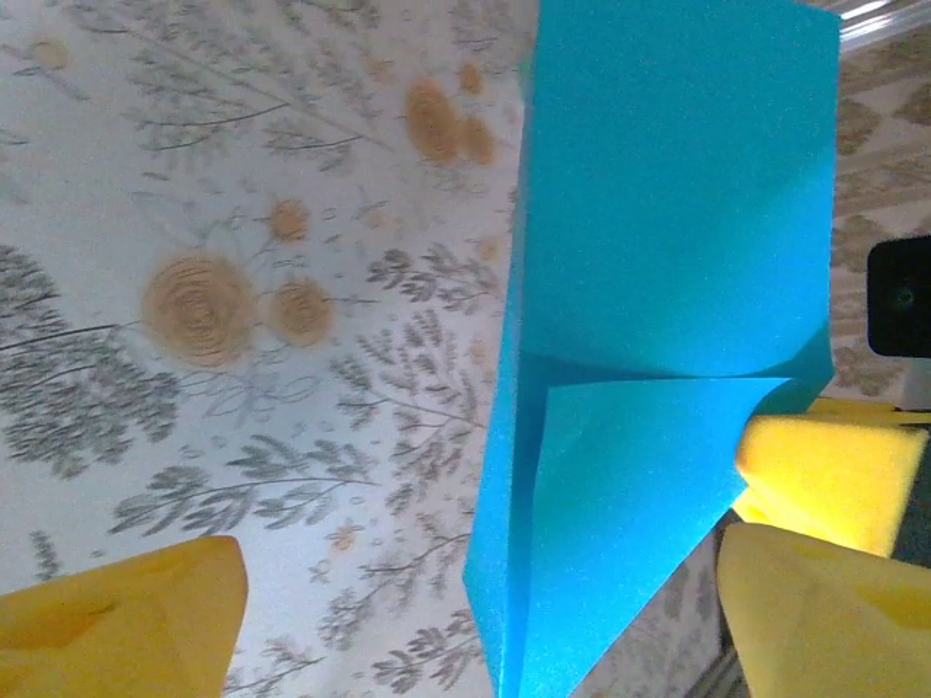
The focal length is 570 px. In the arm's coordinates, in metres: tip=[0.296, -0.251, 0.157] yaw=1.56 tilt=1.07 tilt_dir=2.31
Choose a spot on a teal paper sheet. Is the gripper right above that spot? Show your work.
Teal paper sheet: pixel (666, 309)
Where the gripper would land: (125, 512)
Error right in the picture ≈ 0.056 m
Error up in the picture ≈ 0.052 m
Picture right, in the arm's axes = (cos(yaw), sin(yaw)) = (cos(1.56), sin(1.56)) = (0.011, 1.000)
Picture up, in the arm's axes = (-sin(yaw), cos(yaw)) = (-1.000, 0.011)
Move = error right × picture right + error up × picture up = 0.056 × (0.011, 1.000) + 0.052 × (-1.000, 0.011) = (-0.051, 0.057) m
Goal = tip + move = (0.296, -0.251) + (-0.051, 0.057) = (0.245, -0.194) m
Distance to move = √((-0.051)² + 0.057²) = 0.076 m
Lined up (within 0.02 m)? 0.076 ≥ 0.02, so no
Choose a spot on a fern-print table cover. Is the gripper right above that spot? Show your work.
Fern-print table cover: pixel (253, 268)
Where the gripper would land: (125, 512)
Error right in the picture ≈ 0.037 m
Error up in the picture ≈ 0.089 m
Picture right, in the arm's axes = (cos(yaw), sin(yaw)) = (cos(1.56), sin(1.56)) = (0.011, 1.000)
Picture up, in the arm's axes = (-sin(yaw), cos(yaw)) = (-1.000, 0.011)
Move = error right × picture right + error up × picture up = 0.037 × (0.011, 1.000) + 0.089 × (-1.000, 0.011) = (-0.089, 0.038) m
Goal = tip + move = (0.296, -0.251) + (-0.089, 0.038) = (0.207, -0.213) m
Distance to move = √((-0.089)² + 0.038²) = 0.097 m
Lined up (within 0.02 m)? 0.097 ≥ 0.02, so no
